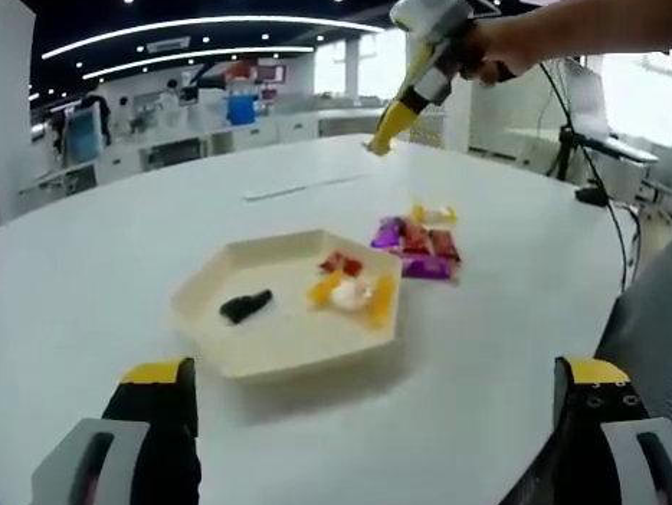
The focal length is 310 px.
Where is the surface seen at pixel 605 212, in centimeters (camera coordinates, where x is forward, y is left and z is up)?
(46.4, -58.2, 7.7)

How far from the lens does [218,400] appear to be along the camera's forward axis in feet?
0.632

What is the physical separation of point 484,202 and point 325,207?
30.0 centimetres

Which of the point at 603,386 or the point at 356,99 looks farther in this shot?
the point at 356,99

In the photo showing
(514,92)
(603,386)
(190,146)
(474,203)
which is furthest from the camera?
(514,92)

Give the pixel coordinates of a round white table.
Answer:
(75, 312)

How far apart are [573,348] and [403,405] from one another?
16.3 cm

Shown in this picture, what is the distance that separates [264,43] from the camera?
5.334 meters

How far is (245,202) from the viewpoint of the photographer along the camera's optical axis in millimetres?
565

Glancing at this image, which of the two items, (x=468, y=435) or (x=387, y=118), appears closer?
(x=468, y=435)

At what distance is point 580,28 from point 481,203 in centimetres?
37.7

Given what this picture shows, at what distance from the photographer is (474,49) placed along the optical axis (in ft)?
0.756

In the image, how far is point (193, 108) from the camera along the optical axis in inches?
81.96

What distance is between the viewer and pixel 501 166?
2.611 feet

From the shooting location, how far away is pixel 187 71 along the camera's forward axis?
5.106 m

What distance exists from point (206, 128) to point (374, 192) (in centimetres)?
219.4

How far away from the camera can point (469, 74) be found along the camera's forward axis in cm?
26.7

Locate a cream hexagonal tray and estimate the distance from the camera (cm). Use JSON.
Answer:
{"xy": [279, 338], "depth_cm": 24.4}

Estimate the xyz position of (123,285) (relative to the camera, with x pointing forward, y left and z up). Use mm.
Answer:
(319, 276, -47)
